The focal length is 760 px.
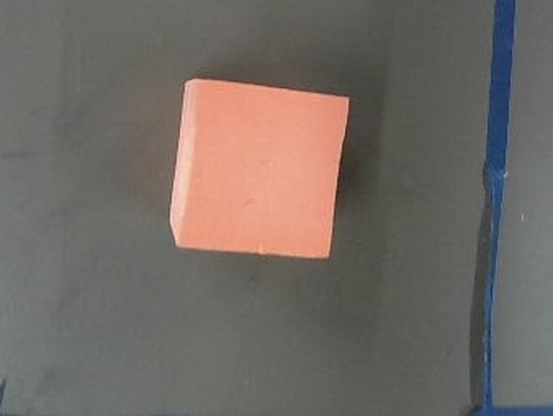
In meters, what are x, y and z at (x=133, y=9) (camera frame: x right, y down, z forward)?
(-0.061, -0.085, 0.321)

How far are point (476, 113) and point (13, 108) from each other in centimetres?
20.8

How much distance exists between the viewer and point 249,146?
0.915ft

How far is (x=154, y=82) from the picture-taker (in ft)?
1.073

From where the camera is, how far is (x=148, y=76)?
1.070ft

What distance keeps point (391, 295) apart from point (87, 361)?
143mm

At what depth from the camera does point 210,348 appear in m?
0.349

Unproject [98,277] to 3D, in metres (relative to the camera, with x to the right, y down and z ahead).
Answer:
(-0.079, 0.031, 0.335)

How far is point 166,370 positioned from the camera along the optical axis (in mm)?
347

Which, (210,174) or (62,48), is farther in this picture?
(62,48)

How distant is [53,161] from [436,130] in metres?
0.173

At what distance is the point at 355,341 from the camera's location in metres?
0.361

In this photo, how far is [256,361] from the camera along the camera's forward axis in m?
0.354

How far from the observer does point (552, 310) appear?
1.232 ft

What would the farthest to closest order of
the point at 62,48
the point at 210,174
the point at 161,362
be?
1. the point at 161,362
2. the point at 62,48
3. the point at 210,174

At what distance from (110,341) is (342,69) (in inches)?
6.32

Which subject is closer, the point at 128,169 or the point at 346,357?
the point at 128,169

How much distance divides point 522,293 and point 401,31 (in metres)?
0.138

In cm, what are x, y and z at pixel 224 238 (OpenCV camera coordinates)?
(-1.9, 1.1, 28.2)

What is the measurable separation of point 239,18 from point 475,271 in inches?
6.34

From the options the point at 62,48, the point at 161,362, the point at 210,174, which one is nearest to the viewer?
the point at 210,174

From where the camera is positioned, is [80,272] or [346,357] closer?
[80,272]

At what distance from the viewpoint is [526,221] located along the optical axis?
1.203 ft
